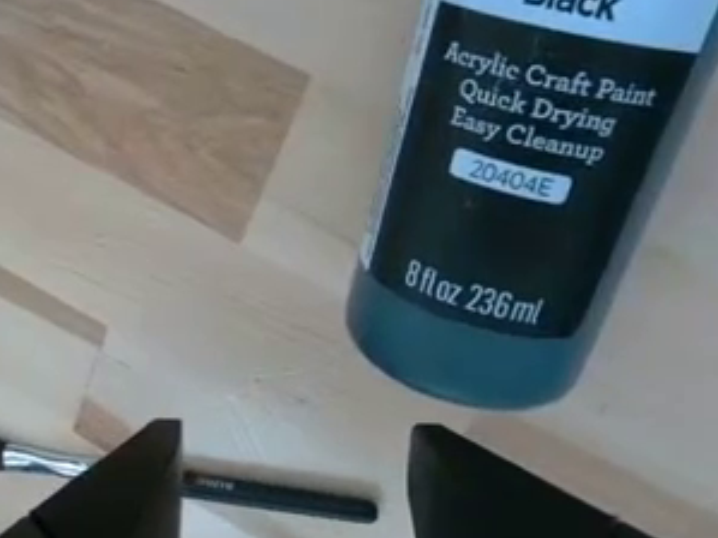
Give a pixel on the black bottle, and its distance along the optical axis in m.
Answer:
(548,102), 0.127 m

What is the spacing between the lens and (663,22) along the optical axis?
4.86 inches

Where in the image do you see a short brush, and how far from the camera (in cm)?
[279,498], 22.2 cm

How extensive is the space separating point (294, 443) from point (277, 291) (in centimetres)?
4.6

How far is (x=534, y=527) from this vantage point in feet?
0.251

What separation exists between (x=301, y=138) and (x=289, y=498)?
0.103m

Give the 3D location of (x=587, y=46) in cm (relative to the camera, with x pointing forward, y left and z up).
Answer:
(12.4, -3.3, 3.2)

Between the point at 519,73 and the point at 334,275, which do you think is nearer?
the point at 519,73

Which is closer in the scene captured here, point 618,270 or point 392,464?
point 618,270

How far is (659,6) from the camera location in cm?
12.2

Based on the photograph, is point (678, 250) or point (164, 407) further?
point (164, 407)

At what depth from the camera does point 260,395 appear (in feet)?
0.708

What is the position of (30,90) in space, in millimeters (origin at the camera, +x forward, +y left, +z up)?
(196, 86, 47)

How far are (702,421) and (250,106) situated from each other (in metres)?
0.127

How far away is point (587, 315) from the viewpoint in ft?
0.481

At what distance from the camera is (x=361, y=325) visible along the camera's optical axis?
6.13 inches

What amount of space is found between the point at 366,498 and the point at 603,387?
0.071m

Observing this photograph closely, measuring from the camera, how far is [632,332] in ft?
0.618

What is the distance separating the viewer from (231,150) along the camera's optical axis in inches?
7.53
